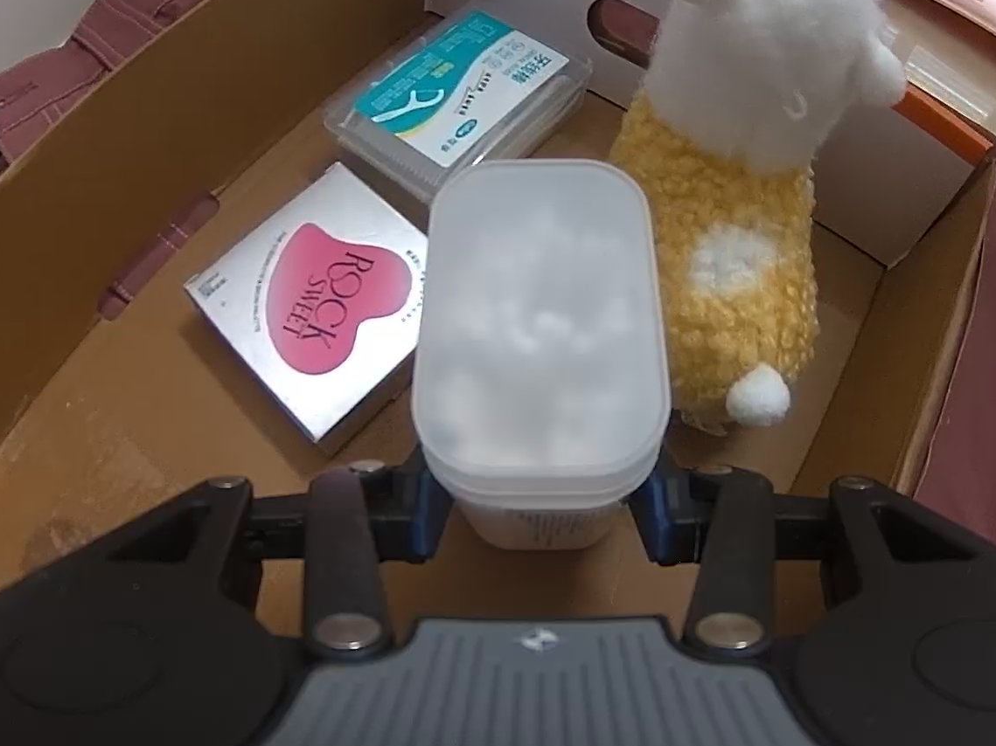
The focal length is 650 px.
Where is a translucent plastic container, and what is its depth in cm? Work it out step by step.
Position in the image: (542, 320)
Edges: (416, 352), (666, 352)
Span in the image = 666 - 416 = 250 px
Real span ≈ 3.9 cm
Distance from the camera = focal length × real span / span in the image = 650 × 3.9 / 250 = 10.1 cm
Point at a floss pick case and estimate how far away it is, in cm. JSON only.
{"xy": [459, 101], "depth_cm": 20.9}
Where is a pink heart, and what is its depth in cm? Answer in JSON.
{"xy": [315, 302], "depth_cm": 18.0}
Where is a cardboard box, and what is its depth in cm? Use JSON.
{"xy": [17, 215], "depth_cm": 14.0}
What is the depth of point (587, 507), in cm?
9.3
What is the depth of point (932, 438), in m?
0.129
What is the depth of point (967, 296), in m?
0.147
